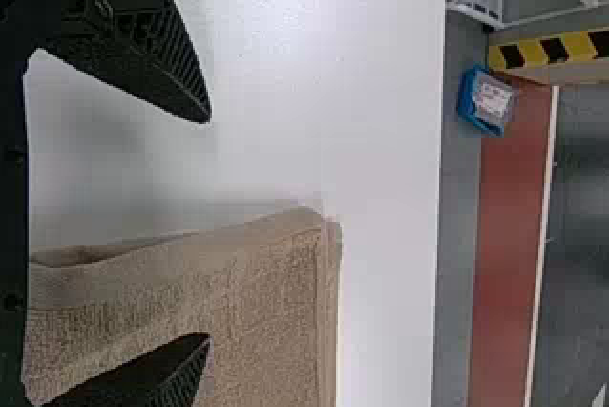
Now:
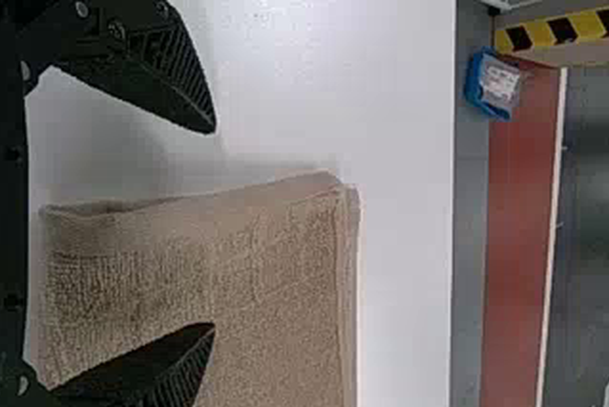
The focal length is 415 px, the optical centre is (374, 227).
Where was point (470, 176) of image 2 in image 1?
[461, 191]
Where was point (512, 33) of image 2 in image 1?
[505, 51]
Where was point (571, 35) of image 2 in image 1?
[563, 55]
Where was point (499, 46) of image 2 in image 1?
[492, 63]
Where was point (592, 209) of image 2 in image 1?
[582, 224]
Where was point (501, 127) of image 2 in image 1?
[493, 142]
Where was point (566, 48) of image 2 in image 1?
[558, 67]
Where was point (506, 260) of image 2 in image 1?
[496, 275]
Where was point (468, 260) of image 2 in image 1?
[458, 274]
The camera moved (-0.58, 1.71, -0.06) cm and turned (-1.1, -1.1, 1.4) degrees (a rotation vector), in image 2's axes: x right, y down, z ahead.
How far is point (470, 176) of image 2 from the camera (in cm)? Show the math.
Match in image 1: (461, 191)
Lens distortion: small
Without the rotation = (461, 191) rotated by (1.1, 1.1, -1.4) degrees = (469, 181)
Shift in y = 181 - 176 = 5 px, too small to triangulate
Depth ≈ 190.5 cm
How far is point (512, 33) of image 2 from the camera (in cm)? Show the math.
Match in image 1: (505, 51)
Lens distortion: small
Without the rotation = (505, 51) rotated by (1.1, 1.1, -1.4) degrees = (510, 37)
Shift in y = 37 - 33 = 4 px, too small to triangulate
Depth ≈ 182.0 cm
